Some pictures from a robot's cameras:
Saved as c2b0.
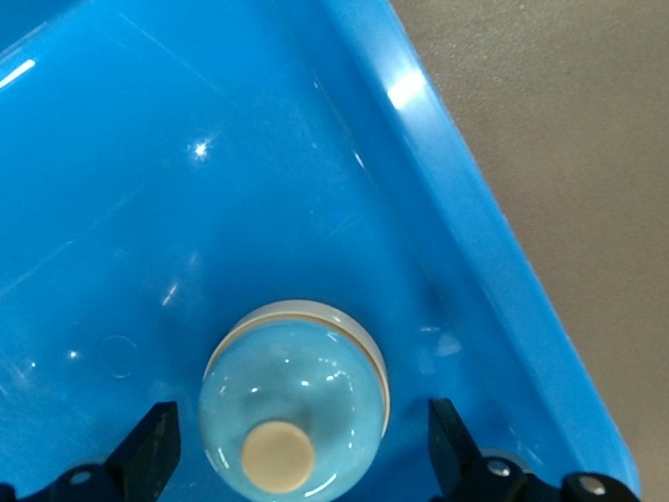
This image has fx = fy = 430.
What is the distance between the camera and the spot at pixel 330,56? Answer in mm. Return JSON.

{"answer_mm": 122}

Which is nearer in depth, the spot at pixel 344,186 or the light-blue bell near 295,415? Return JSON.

{"answer": "light-blue bell near 295,415"}

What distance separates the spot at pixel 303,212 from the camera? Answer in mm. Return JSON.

{"answer_mm": 144}

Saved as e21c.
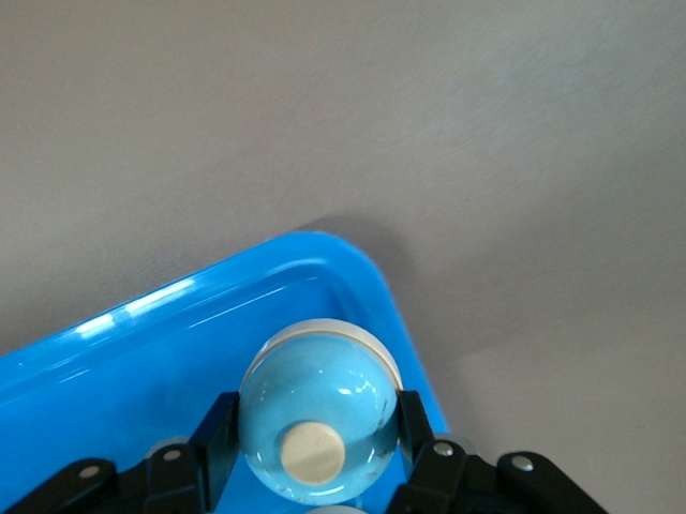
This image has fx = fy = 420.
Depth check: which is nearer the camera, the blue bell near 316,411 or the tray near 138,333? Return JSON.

{"answer": "blue bell"}

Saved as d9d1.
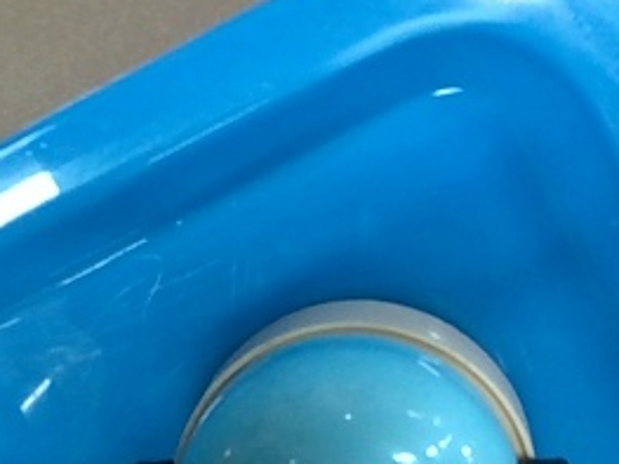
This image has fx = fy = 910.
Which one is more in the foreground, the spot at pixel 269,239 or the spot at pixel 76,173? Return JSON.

{"answer": "spot at pixel 76,173"}

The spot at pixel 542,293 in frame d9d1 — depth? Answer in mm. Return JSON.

{"answer_mm": 163}

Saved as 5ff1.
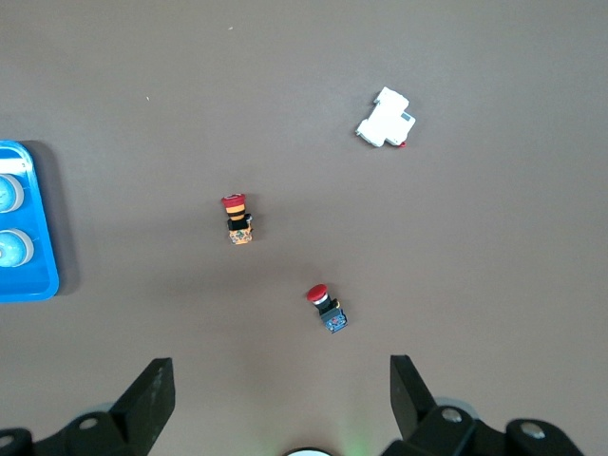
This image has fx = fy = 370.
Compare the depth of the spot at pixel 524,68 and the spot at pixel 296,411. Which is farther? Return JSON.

{"answer": "spot at pixel 296,411"}

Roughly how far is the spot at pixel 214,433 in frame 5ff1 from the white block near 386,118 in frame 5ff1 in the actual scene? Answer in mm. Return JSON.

{"answer_mm": 645}

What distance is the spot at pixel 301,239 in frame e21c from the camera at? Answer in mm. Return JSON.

{"answer_mm": 172}

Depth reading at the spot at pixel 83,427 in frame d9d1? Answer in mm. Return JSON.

{"answer_mm": 180}

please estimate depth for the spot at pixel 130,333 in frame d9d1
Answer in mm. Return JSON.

{"answer_mm": 175}

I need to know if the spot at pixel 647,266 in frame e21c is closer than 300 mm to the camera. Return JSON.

{"answer": true}

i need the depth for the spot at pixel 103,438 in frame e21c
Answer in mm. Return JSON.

{"answer_mm": 218}

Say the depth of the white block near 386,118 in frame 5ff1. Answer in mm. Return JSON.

{"answer_mm": 537}

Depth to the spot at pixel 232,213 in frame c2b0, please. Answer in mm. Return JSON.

{"answer_mm": 146}

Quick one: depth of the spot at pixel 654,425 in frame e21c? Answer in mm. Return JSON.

{"answer_mm": 213}

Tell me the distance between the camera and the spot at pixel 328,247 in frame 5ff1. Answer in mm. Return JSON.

{"answer_mm": 615}

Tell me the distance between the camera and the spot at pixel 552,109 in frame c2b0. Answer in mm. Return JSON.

{"answer_mm": 139}

